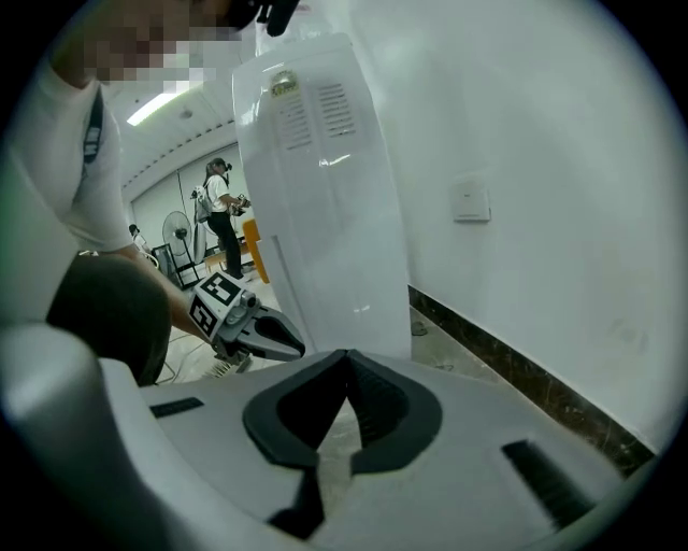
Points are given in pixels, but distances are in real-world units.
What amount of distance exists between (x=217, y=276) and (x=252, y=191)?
171mm

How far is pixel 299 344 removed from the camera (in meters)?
0.248

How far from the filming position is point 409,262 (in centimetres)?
56.0

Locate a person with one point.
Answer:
[219, 210]

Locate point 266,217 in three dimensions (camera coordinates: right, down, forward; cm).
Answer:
(-15.0, -10.5, 28.5)

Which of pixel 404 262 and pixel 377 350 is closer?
pixel 404 262

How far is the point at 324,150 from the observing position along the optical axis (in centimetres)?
24.3

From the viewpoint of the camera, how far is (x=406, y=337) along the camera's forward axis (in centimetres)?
37.0

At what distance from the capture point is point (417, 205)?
16.55 inches

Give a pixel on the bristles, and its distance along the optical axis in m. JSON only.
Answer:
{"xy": [219, 368], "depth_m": 0.481}

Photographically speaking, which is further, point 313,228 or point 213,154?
point 213,154

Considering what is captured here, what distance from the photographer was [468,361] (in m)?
0.334

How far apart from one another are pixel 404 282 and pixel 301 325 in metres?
0.252

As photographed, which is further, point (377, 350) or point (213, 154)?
point (213, 154)

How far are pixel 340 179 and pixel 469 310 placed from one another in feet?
1.383

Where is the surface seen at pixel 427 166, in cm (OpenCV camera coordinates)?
(20.3, -26.1, 33.1)

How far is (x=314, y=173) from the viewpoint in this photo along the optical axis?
0.258 meters

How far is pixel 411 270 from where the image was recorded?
0.561 m

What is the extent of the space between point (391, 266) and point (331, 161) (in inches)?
8.80
